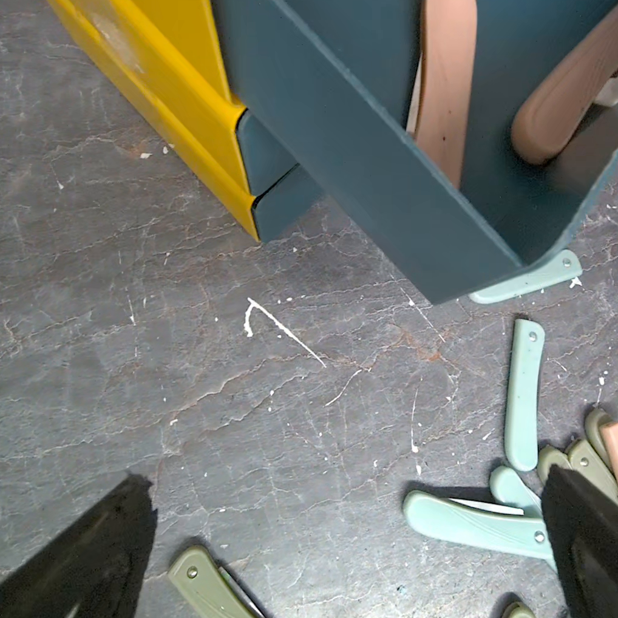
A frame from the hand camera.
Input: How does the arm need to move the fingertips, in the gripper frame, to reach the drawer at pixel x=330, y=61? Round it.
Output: 0 inches left, then 3 inches up, then 2 inches forward
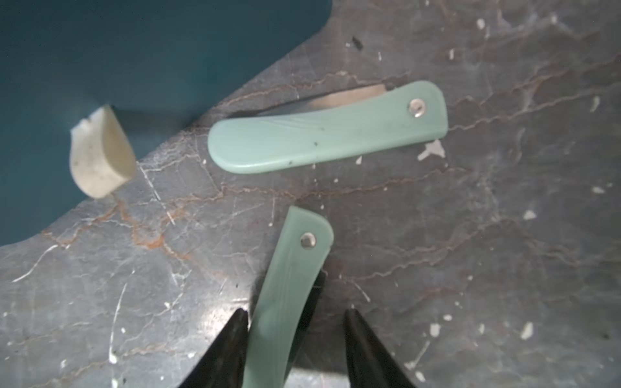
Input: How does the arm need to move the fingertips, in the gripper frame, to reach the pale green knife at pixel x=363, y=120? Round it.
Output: 1 inch right, then 3 inches up, then 1 inch forward
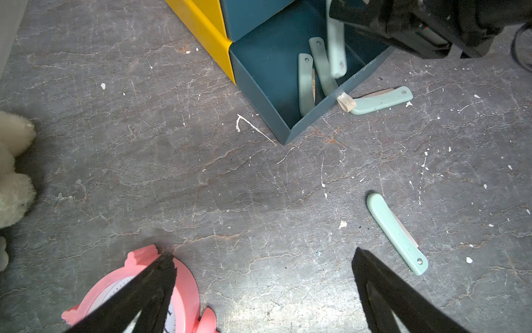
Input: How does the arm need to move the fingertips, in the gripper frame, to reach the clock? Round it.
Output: 3 inches left, then 5 inches down, then 1 inch forward
